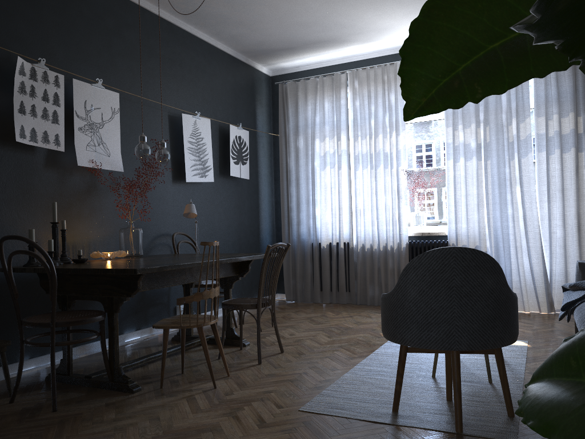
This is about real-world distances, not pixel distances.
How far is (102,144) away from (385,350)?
2672mm

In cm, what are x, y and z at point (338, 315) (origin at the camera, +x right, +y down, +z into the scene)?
(48, 92, 531)

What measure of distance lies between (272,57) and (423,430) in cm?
495

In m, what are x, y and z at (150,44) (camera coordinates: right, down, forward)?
(-1.30, -1.67, 4.63)

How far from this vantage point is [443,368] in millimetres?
3193

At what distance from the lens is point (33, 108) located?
3.43m

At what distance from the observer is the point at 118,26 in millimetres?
4279

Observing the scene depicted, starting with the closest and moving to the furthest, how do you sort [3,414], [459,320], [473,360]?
[459,320] → [3,414] → [473,360]

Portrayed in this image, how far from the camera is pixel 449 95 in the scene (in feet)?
1.69

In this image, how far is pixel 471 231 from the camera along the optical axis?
5.39 m

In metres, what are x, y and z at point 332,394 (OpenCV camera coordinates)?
(0.22, 0.91, 2.75)

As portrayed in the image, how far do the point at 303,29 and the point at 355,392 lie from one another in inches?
154

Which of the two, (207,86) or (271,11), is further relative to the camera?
(207,86)

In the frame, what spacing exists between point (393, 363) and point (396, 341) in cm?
104

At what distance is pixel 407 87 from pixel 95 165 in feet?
12.3

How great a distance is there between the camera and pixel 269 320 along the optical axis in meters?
5.09

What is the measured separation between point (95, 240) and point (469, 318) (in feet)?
9.68

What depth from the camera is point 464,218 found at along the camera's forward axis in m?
5.46

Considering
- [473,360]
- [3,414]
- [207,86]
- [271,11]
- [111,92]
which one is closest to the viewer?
[3,414]

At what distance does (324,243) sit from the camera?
20.3ft

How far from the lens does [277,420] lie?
2.40 meters

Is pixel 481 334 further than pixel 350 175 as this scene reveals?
No

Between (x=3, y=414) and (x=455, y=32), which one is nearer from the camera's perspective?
(x=455, y=32)
